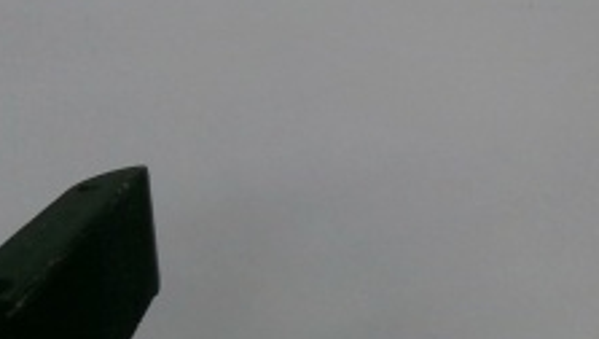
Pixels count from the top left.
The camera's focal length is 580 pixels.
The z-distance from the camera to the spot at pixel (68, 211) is 81 mm.
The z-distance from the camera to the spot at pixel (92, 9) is 283 mm.
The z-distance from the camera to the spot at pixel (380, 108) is 248 mm.
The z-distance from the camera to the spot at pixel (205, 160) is 217 mm.
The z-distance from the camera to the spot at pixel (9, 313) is 63 mm.
